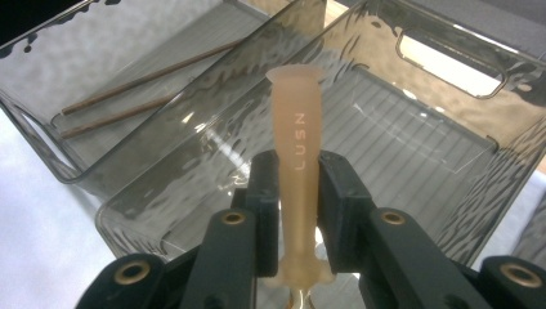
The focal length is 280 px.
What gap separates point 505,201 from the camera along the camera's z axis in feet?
0.459

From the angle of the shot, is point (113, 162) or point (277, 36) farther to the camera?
point (277, 36)

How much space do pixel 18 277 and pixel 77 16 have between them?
220 millimetres

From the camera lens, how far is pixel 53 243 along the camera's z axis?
0.222 m

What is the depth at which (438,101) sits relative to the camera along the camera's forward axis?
249 millimetres

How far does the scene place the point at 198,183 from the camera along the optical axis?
0.681ft

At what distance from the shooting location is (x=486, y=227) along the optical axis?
134 millimetres

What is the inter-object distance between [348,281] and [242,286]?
0.169m

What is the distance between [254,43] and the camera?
0.696 feet

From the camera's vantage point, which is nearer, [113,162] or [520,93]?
[113,162]

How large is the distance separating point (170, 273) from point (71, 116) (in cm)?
28.8

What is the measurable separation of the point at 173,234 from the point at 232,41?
21.5cm

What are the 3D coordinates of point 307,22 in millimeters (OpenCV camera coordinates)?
(31, -118, 249)

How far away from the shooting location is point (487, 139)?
0.234m

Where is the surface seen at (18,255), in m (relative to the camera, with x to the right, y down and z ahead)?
(-0.200, 0.080, 0.220)

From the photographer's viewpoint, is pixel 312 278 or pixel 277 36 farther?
pixel 277 36

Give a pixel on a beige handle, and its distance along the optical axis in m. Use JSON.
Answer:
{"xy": [296, 160], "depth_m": 0.084}

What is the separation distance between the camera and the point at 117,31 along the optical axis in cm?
27.9
